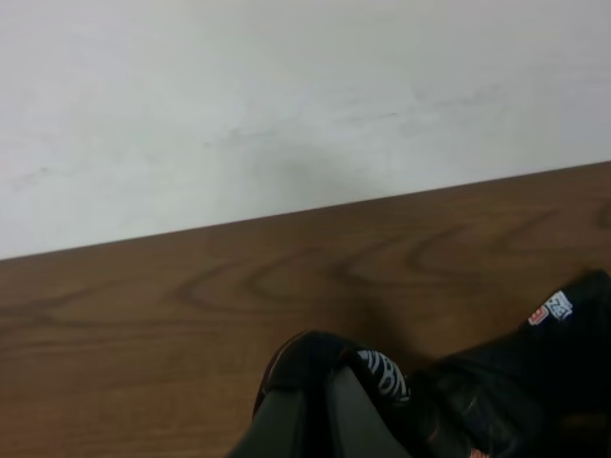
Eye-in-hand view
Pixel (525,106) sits 457 millimetres from the camera.
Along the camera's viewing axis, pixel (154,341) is 489 millimetres out.
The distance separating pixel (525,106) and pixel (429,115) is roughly 110 millimetres.
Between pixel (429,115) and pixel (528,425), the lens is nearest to pixel (528,425).
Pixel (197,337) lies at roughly 484 millimetres from the camera.
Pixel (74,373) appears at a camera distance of 480 millimetres.
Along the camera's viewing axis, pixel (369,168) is 514 millimetres out.
